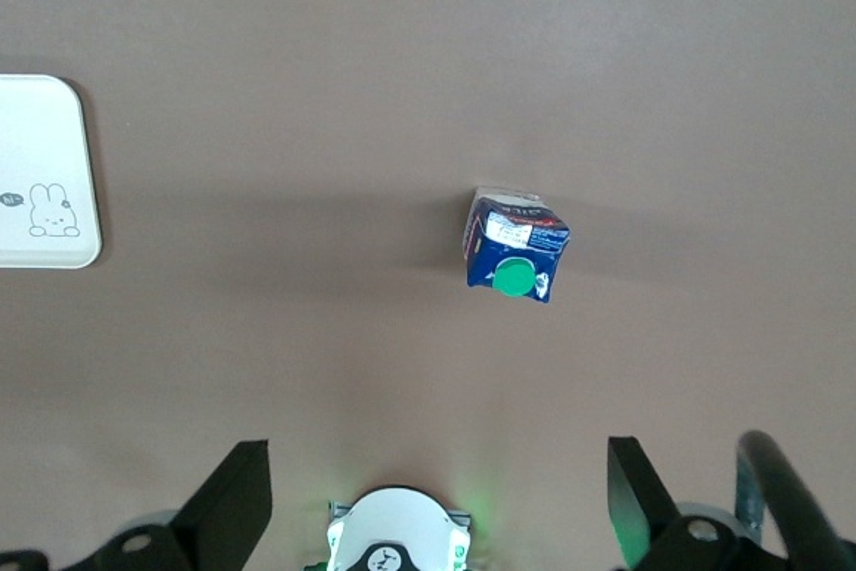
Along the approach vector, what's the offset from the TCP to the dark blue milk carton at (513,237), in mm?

290

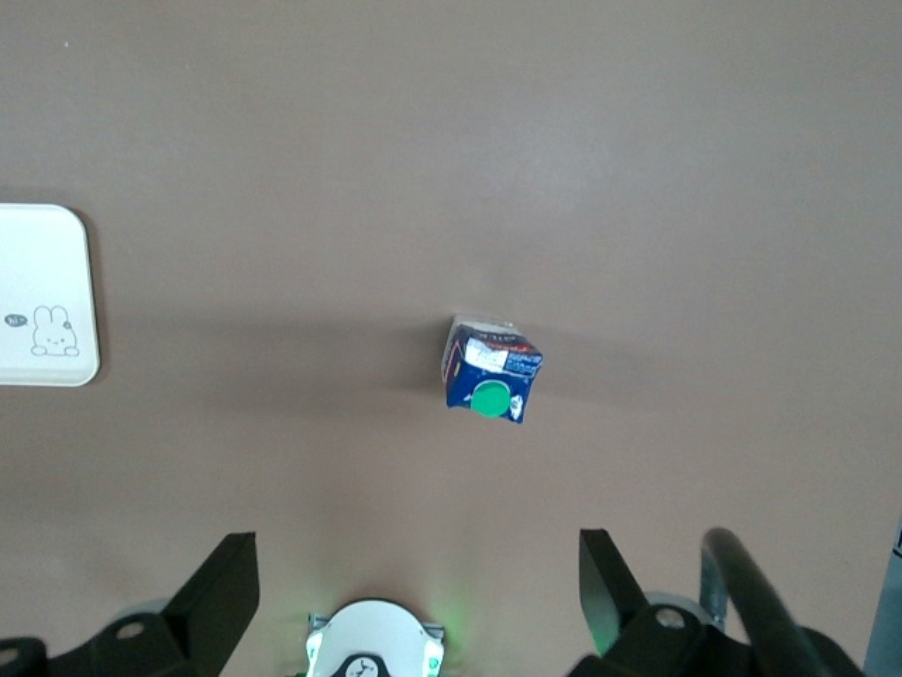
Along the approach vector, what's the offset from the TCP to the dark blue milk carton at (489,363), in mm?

300

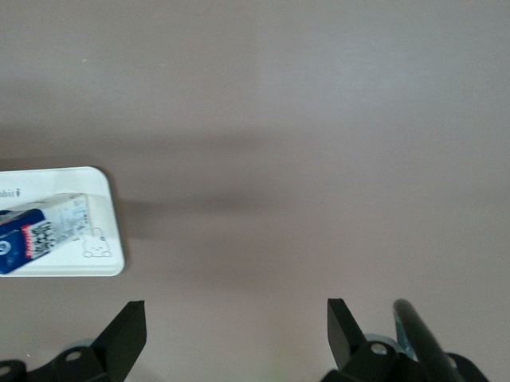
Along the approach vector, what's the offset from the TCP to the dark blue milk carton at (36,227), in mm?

296

